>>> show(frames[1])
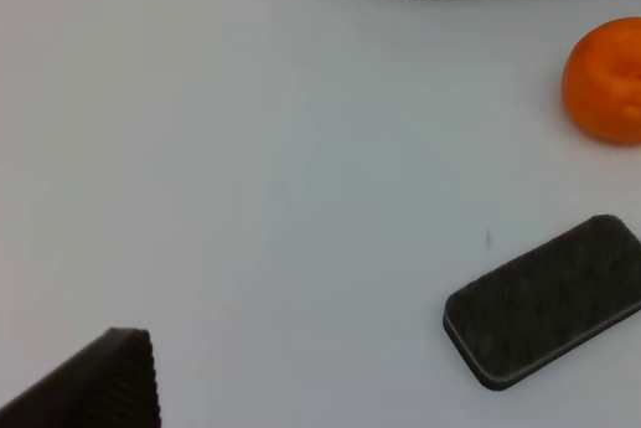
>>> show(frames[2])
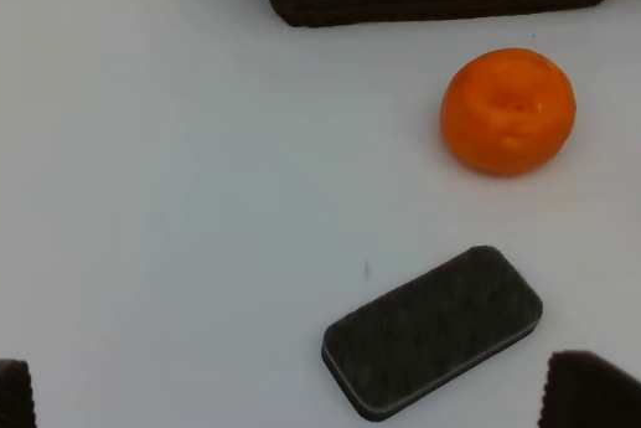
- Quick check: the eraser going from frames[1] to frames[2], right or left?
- left
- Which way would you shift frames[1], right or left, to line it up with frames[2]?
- left
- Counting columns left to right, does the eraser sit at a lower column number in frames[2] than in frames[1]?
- yes
